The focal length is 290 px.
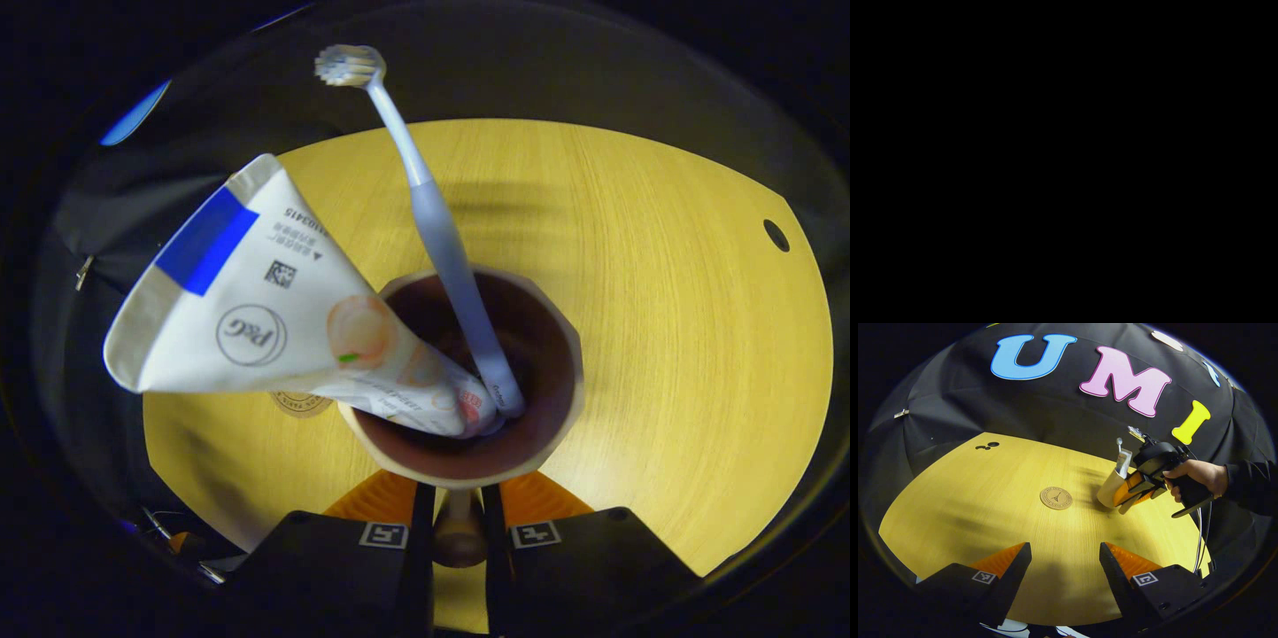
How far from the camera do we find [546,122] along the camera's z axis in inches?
10.48

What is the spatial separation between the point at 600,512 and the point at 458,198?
0.288 meters

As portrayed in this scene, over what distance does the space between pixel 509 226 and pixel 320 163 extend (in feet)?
1.067

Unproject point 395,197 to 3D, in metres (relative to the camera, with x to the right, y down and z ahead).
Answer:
(-0.035, -0.149, 0.282)

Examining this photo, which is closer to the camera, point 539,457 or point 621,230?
point 539,457

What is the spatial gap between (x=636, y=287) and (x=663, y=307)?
0.030m

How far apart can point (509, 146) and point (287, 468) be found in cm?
46.1

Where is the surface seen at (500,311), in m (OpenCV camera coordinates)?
(0.030, -0.004, 0.110)

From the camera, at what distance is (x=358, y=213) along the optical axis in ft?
0.948

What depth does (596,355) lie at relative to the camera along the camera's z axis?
18.0 cm

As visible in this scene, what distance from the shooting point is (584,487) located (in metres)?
0.150

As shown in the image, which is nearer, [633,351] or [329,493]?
[633,351]

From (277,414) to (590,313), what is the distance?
0.299 metres

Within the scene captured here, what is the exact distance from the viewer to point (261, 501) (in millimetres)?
216

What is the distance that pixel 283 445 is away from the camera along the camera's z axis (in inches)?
9.02

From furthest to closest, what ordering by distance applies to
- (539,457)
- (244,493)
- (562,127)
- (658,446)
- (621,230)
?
(562,127), (244,493), (621,230), (658,446), (539,457)

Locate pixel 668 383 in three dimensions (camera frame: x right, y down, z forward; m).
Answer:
(0.184, 0.055, 0.153)

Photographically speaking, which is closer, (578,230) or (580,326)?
(580,326)

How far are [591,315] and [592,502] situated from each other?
16.7 centimetres

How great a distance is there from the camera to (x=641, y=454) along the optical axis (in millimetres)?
143

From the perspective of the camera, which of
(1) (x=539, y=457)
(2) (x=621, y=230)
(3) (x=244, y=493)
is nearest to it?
(1) (x=539, y=457)

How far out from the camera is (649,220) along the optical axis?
19.4 centimetres

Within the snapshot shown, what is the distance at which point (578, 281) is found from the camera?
0.656 feet
